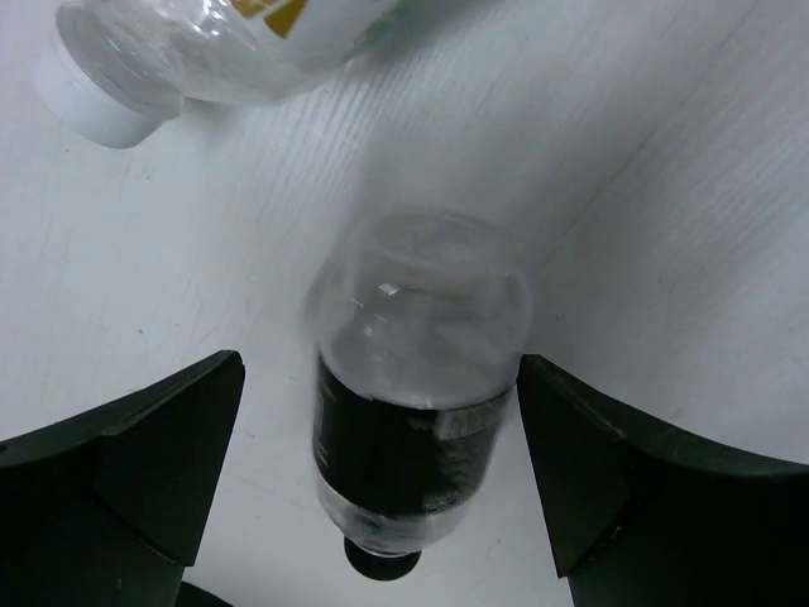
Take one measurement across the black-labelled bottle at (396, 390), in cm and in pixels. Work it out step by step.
Actual size ~ 5.8 cm
Edge pixels: (319, 370), (501, 419)
Apparent size = sqrt((501 - 319)**2 + (419 - 370)**2) = 188 px
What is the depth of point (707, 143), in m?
0.14
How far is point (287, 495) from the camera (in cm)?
24.6
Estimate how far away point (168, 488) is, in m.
0.10
